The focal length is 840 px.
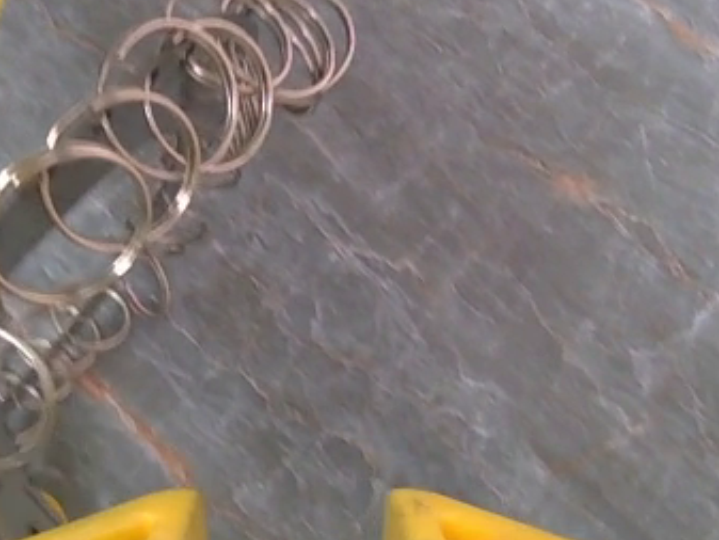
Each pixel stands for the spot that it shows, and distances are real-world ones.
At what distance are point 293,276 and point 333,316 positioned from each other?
0.018 m

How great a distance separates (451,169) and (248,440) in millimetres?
117

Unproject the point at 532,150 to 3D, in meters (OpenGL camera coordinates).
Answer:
(0.062, 0.043, -0.304)

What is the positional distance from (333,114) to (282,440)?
11.4 centimetres

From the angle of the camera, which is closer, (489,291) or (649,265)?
(489,291)

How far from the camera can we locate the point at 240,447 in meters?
0.237

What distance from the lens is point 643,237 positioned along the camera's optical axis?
302mm

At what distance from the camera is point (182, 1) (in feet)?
0.952

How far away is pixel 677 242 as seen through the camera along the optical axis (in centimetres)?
30.6

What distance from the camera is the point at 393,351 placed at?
0.856ft

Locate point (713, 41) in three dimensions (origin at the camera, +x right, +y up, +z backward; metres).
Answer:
(0.147, 0.095, -0.351)

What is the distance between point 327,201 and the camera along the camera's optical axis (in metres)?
0.275

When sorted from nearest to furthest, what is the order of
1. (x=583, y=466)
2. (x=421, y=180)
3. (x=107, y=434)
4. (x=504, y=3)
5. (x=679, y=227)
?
(x=107, y=434) < (x=583, y=466) < (x=421, y=180) < (x=679, y=227) < (x=504, y=3)

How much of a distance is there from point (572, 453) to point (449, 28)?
0.160 meters

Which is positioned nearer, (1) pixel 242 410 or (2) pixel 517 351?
(1) pixel 242 410

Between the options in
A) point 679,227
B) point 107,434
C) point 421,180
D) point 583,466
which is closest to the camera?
point 107,434

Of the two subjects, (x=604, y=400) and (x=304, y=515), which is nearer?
(x=304, y=515)

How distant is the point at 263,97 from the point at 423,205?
6.5 centimetres

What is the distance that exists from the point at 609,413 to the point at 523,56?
136 millimetres

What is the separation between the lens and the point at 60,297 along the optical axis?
0.773ft

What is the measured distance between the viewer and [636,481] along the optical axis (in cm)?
26.6

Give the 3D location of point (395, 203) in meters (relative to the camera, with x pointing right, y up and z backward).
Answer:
(0.012, 0.022, -0.281)

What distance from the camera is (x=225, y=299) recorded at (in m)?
0.253
